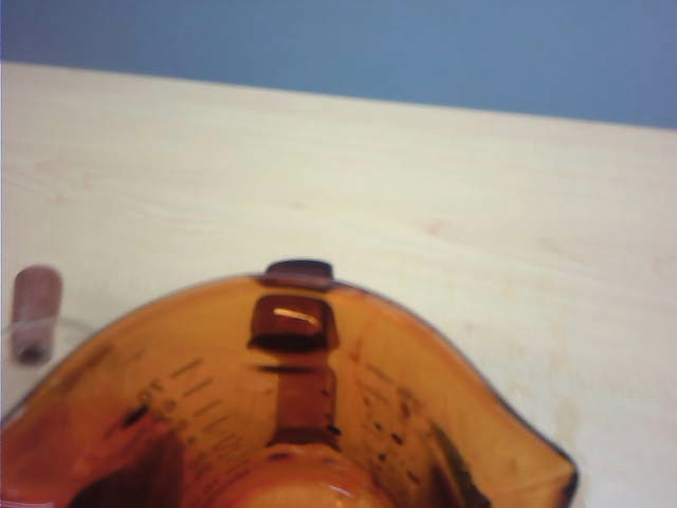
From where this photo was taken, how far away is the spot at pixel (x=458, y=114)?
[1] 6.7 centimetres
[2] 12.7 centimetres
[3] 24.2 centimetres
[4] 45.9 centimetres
4
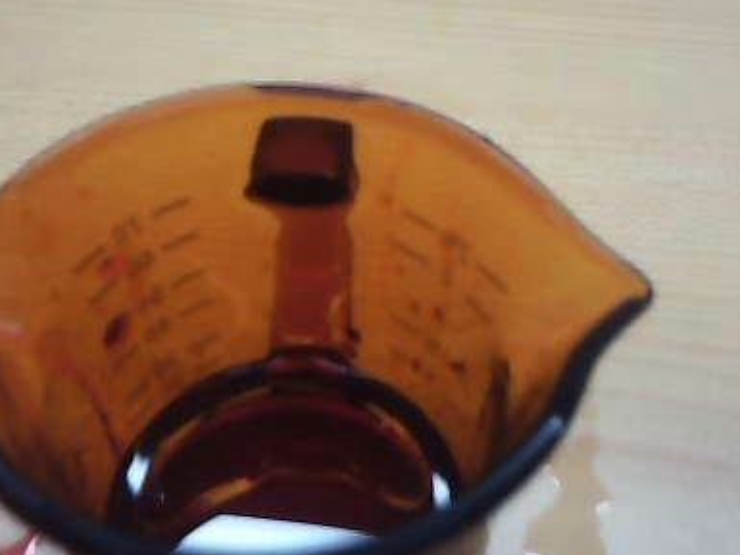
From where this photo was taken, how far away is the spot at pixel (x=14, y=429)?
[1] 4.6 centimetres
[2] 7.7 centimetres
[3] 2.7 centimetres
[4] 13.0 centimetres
2
